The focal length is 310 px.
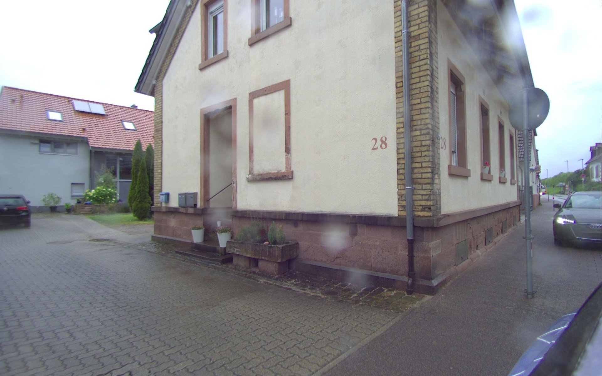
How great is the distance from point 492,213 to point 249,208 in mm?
6347

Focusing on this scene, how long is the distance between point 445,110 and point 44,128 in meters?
28.3

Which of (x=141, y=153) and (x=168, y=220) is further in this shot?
(x=141, y=153)

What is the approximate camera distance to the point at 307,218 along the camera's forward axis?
6.10m

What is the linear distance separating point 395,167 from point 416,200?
611 mm

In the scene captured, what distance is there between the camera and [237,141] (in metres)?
7.74

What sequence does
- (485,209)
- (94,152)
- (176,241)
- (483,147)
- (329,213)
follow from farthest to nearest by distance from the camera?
(94,152) → (176,241) → (483,147) → (485,209) → (329,213)

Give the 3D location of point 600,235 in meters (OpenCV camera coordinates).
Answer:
(7.45, 1.21, 7.65)

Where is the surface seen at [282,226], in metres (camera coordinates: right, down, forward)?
(-0.32, 0.86, 6.68)

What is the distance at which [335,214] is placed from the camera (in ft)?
18.7

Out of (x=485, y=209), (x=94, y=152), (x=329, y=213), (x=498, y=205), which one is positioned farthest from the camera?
(x=94, y=152)

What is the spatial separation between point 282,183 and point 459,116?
157 inches

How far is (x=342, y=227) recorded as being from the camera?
5680 millimetres

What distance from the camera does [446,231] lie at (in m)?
5.15

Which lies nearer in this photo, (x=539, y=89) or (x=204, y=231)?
(x=539, y=89)

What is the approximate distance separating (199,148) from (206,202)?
150cm

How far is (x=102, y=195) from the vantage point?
21.7 metres

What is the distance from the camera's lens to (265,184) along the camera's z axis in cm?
711

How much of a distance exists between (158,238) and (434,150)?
8.99 metres

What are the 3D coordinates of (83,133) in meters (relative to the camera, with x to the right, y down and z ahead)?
(-17.05, -3.94, 24.91)

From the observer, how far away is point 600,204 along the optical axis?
889 cm

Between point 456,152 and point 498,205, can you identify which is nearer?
point 456,152

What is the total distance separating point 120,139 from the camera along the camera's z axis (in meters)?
26.4
